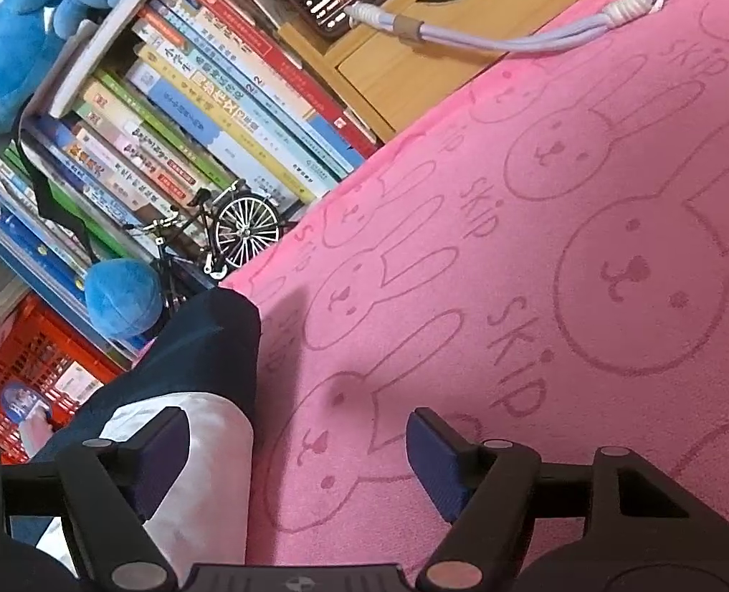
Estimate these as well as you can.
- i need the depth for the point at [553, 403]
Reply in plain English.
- The camera is separated from the point at [553, 403] by 14.5 cm.
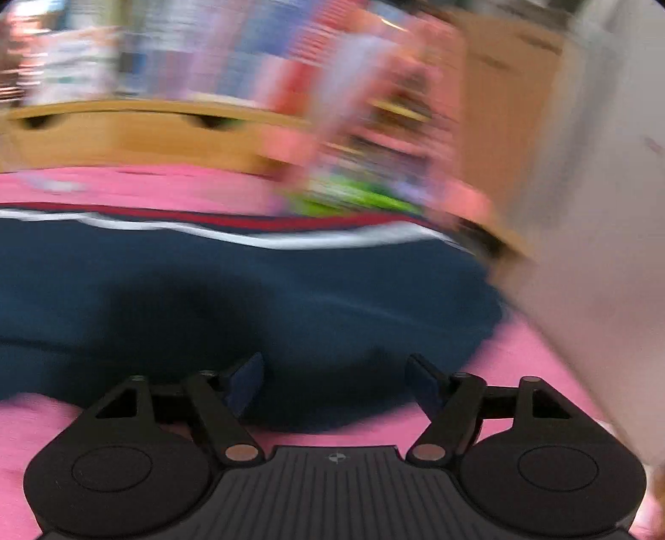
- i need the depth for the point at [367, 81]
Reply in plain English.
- The camera is separated from the point at [367, 81] by 21.8 cm.
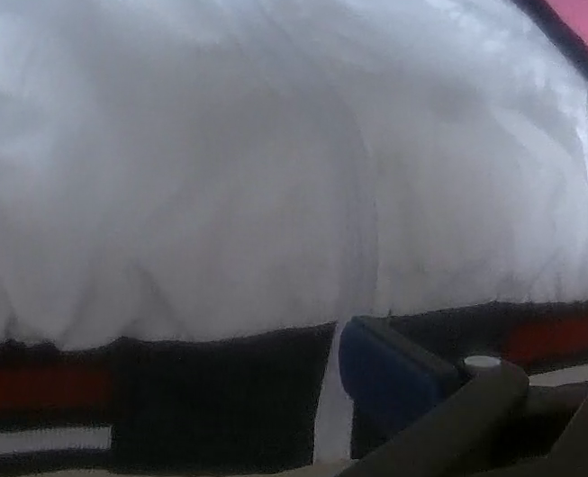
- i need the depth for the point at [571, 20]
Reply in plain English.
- The camera is separated from the point at [571, 20] by 45.5 cm.
